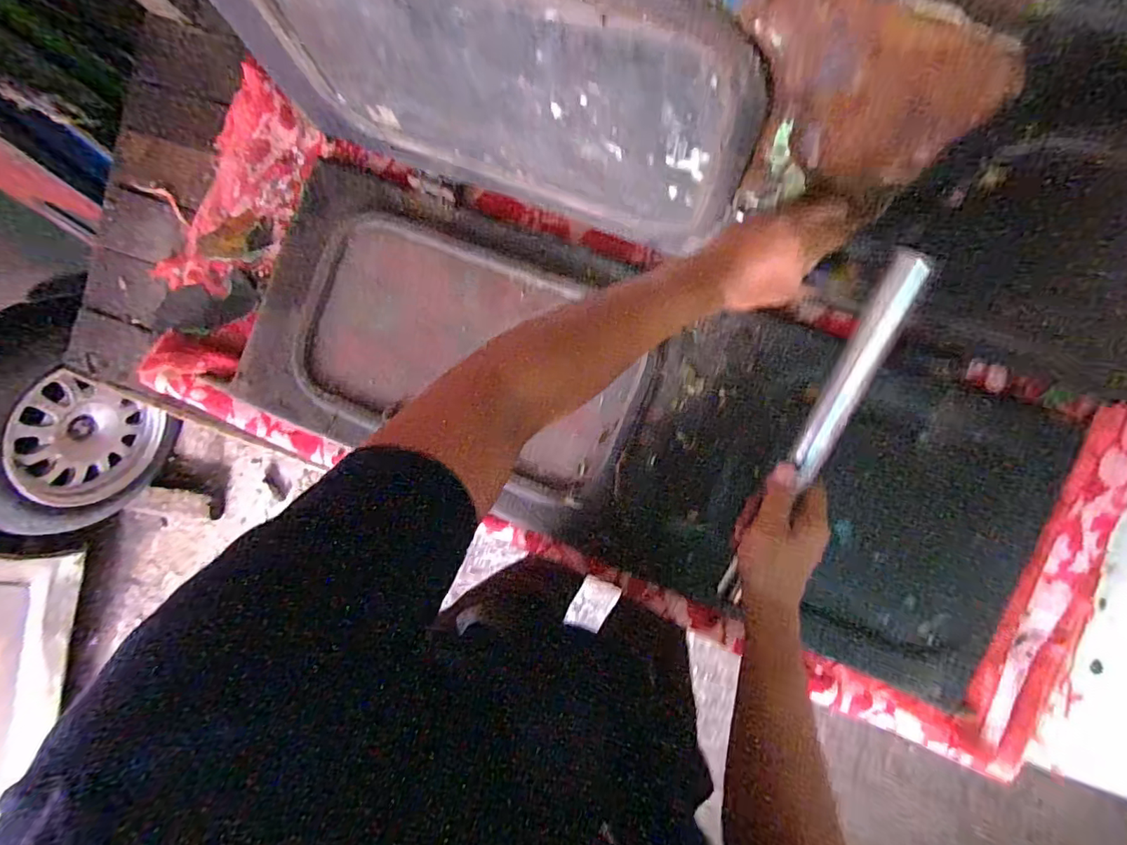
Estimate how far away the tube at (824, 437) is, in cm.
43.3
